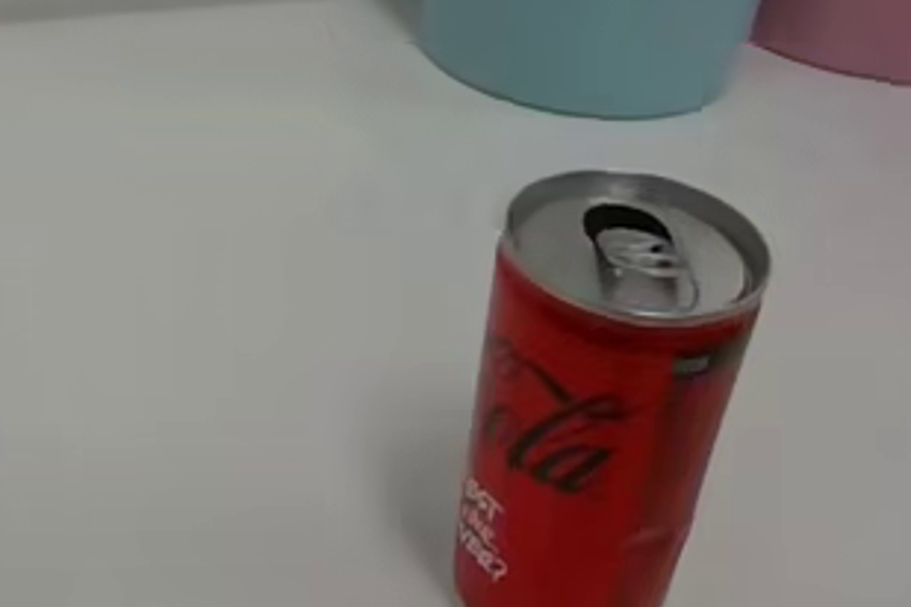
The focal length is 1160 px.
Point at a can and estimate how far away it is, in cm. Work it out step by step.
Location: (608, 419)
Edge pixels: (476, 389), (716, 449)
Span in the image = √((716 − 476)² + (449 − 389)²) = 247 px
True span ≈ 5.0 cm
Depth = focal length × true span / span in the image = 1160 × 5.0 / 247 = 23.5 cm
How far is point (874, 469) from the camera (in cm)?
32.8
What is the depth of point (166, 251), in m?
0.388
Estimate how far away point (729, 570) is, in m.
0.293
